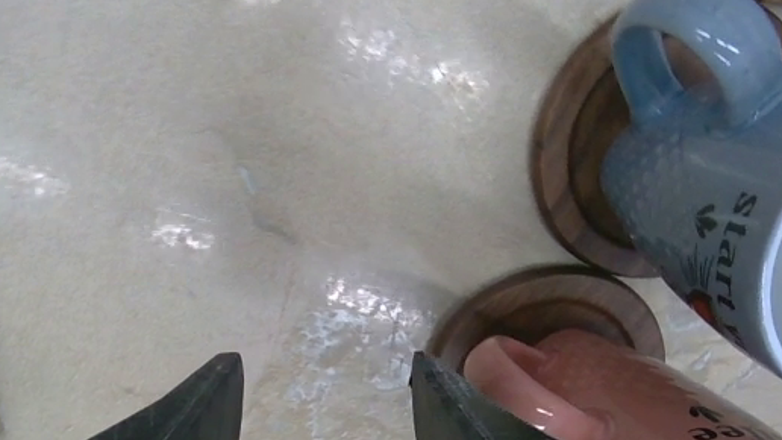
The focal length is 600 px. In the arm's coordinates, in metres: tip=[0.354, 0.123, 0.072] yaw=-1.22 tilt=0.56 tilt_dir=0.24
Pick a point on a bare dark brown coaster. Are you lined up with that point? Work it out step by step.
Bare dark brown coaster: pixel (534, 304)
Going straight down, the gripper lands at: (316, 291)
Offset right in the picture ≈ 0.076 m
Offset up in the picture ≈ -0.003 m
Picture right, in the arm's axes = (cos(yaw), sin(yaw)) = (cos(-1.22), sin(-1.22)) = (0.344, -0.939)
Picture up, in the arm's axes = (-sin(yaw), cos(yaw)) = (0.939, 0.344)
Move = offset right · picture right + offset up · picture up = 0.076 · (0.344, -0.939) + (-0.003) · (0.939, 0.344) = (0.023, -0.072) m
Goal = tip + move = (0.354, 0.123) + (0.023, -0.072) = (0.377, 0.051) m
Length of the move = √(0.023² + (-0.072)²) = 0.076 m
Lined up (within 0.02 m)? 0.076 ≥ 0.02, so no
